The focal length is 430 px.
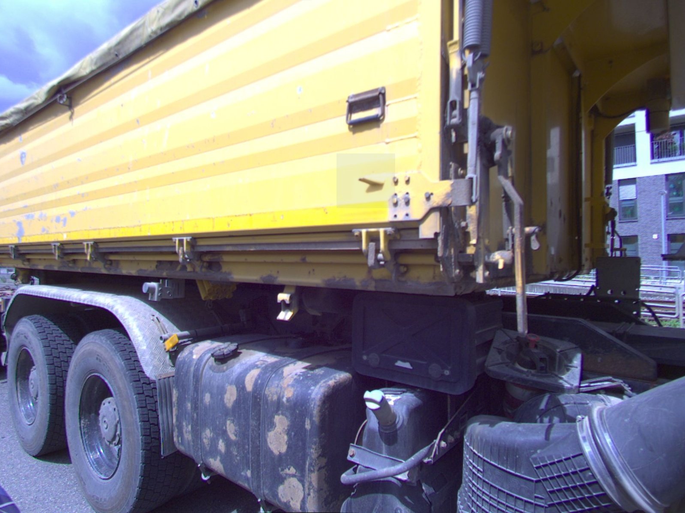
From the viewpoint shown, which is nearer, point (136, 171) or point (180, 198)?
point (136, 171)

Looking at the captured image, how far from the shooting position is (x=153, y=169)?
5.30 ft

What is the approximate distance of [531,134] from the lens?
50.8 inches

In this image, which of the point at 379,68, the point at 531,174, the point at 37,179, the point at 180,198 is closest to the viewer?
the point at 379,68

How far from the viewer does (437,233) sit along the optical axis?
3.93 ft

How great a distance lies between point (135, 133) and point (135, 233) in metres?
0.68

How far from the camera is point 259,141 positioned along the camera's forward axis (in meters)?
1.82

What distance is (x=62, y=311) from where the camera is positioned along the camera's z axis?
386cm

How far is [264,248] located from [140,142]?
71 cm

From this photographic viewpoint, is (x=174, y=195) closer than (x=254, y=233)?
No

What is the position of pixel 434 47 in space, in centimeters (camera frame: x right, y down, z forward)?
(22, -49, 105)

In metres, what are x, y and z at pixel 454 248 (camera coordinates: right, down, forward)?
(0.34, -0.02, 1.35)

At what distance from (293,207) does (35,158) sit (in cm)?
221

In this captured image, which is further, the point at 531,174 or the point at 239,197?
the point at 239,197

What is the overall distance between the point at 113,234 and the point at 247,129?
124cm

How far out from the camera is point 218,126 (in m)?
1.86

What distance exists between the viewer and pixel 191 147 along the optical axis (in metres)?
1.90

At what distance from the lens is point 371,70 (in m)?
1.10

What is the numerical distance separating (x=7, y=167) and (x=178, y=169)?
2141mm

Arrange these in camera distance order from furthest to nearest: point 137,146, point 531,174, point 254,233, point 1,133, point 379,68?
point 1,133, point 137,146, point 254,233, point 531,174, point 379,68

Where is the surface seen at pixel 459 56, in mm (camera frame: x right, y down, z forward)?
(273, -461, 1034)

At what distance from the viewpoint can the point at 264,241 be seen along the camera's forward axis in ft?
4.94

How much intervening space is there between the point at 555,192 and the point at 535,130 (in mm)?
185
